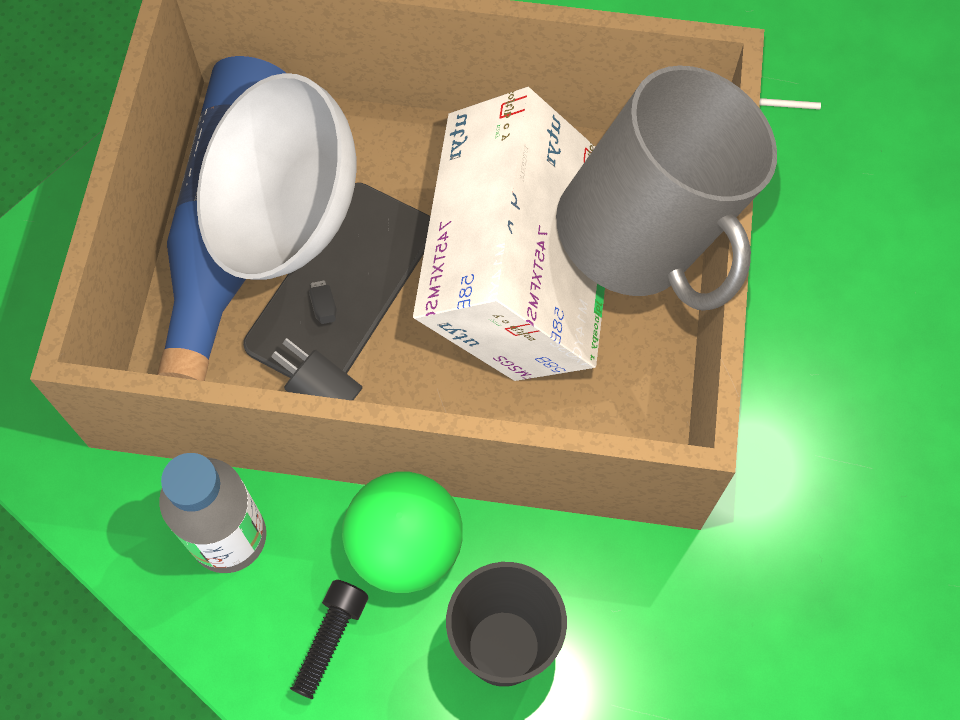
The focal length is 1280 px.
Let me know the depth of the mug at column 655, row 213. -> approx. 716 mm
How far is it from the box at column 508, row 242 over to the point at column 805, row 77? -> approx. 327 mm
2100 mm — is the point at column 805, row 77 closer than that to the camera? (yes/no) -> yes
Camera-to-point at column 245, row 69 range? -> approx. 875 mm
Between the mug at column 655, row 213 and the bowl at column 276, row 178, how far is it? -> approx. 262 mm
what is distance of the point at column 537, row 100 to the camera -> approx. 802 mm
